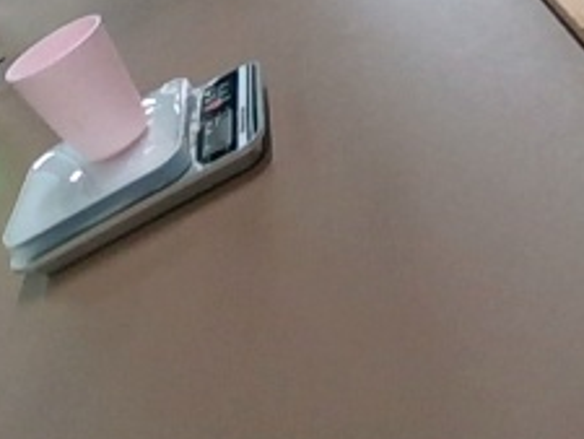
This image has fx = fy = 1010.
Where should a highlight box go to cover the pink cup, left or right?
Left
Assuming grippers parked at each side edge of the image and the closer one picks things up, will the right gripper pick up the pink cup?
No
